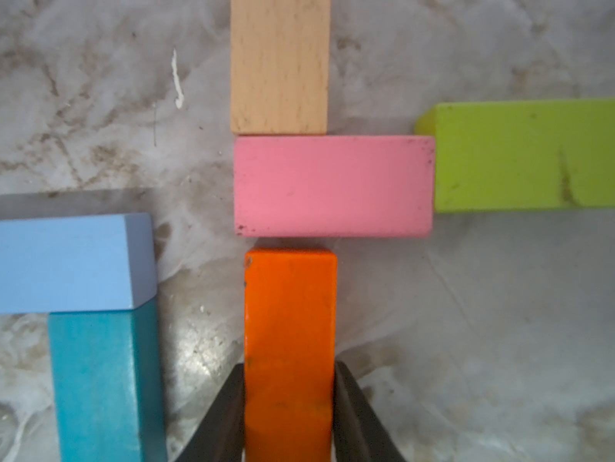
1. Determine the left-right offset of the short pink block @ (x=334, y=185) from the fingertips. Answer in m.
Close to 0.013 meters to the right.
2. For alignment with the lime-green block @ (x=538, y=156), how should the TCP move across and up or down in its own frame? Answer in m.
Go 0.072 meters to the right and 0.072 meters up.
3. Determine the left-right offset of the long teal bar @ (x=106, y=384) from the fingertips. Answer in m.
Close to 0.060 meters to the left.
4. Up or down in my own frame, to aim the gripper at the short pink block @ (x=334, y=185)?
To aim directly at the short pink block @ (x=334, y=185), the end effector must shift, in its own frame, up.
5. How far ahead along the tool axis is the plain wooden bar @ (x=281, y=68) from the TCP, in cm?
Something like 2.6 centimeters.
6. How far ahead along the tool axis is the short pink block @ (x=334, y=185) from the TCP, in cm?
Around 1.3 centimeters to go.
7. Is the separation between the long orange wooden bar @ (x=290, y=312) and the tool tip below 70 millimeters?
yep
